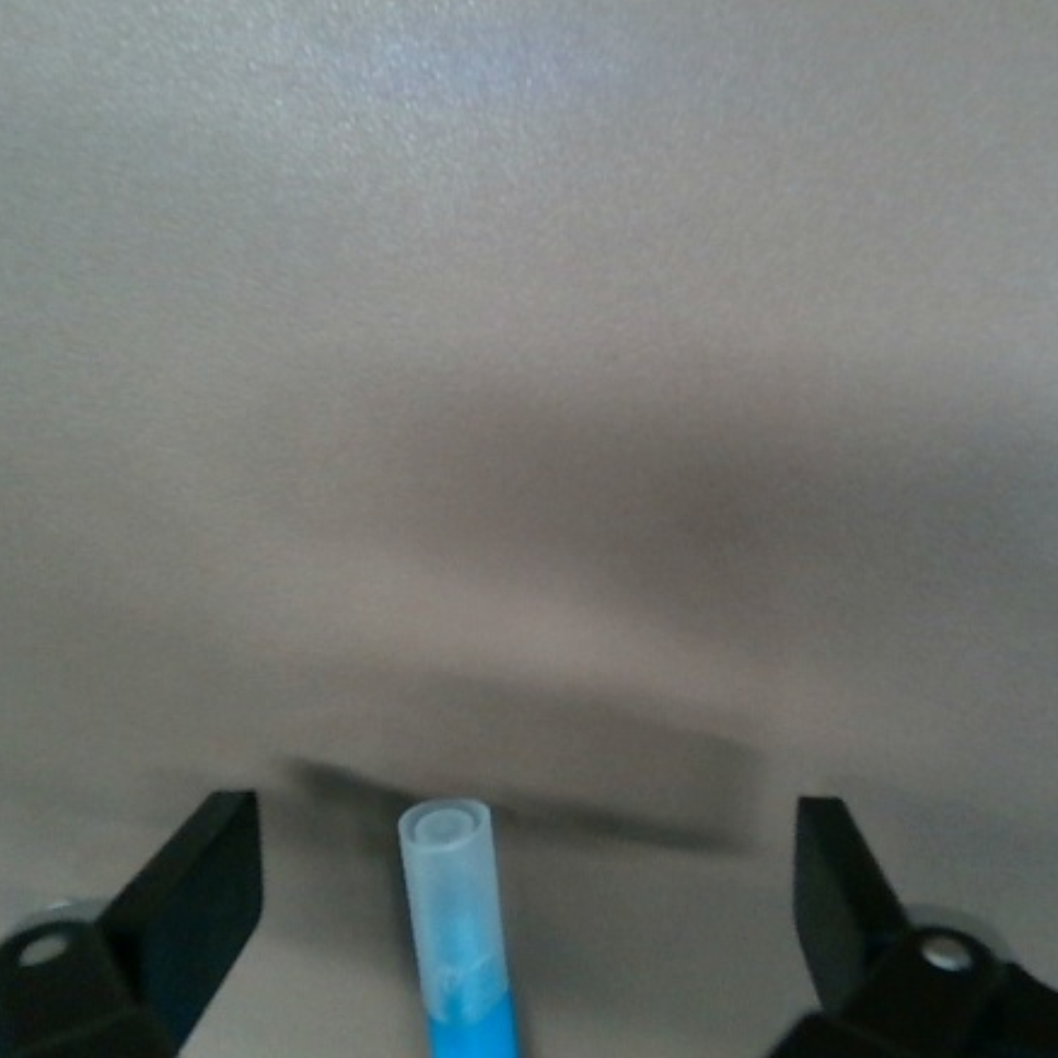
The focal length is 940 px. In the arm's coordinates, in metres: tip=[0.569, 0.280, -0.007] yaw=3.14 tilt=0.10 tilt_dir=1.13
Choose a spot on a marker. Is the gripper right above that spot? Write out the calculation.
Marker: at (445, 834)
Going straight down, the gripper lands at: (538, 822)
Offset right in the image ≈ -0.016 m
Offset up in the image ≈ 0.001 m
Image right, in the arm's axes = (cos(yaw), sin(yaw)) = (cos(3.14), sin(3.14)) = (-1.000, 0.002)
Image up, in the arm's axes = (-sin(yaw), cos(yaw)) = (-0.002, -1.000)
Move = offset right × image right + offset up × image up = -0.016 × (-1.000, 0.002) + 0.001 × (-0.002, -1.000) = (0.016, -0.001) m
New position = tip + move = (0.569, 0.280) + (0.016, -0.001) = (0.585, 0.279) m
Length of the move = √(0.016² + (-0.001)²) = 0.016 m
Lined up (within 0.02 m)? 0.016 < 0.02, so yes
